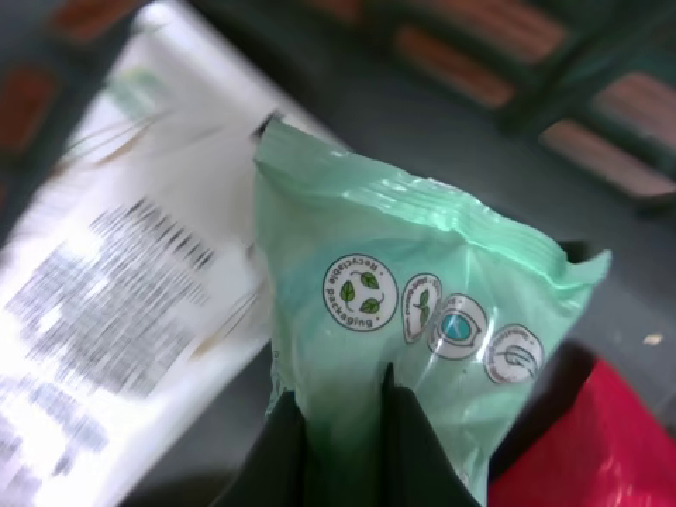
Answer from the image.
Input: Could you estimate how far the white printed packet at (96, 310) is from the camera?
Output: 0.111 m
Input: What's the camera depth reading for the spot at (595, 472)?
Output: 0.101 m
Input: Determine the distance from the white printed packet at (96, 310) to the spot at (66, 254).
Output: 0.015 m
Input: What's the distance from my viewpoint to the spot at (206, 182)?
Output: 0.113 m
Input: camera to the spot at (151, 124) distance pls
Output: 0.110 m
Input: Along the viewing direction, how far away is the spot at (124, 24)?
Output: 0.108 m
Input: Tell me how far into the scene the spot at (127, 31) sits, measured from the camera.
Output: 0.109 m
Input: Tell me the distance from the camera to the spot at (66, 254).
Output: 0.107 m
